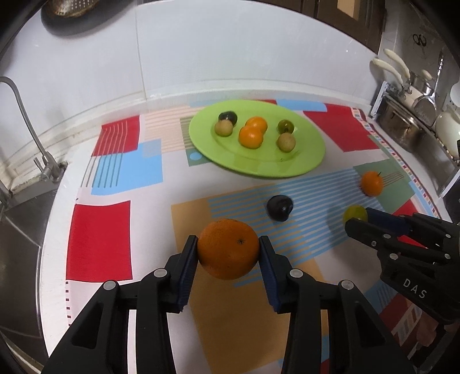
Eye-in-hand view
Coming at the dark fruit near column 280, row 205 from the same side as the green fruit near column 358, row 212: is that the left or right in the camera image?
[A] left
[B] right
B
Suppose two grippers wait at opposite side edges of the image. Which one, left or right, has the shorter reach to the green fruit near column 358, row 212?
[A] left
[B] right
B
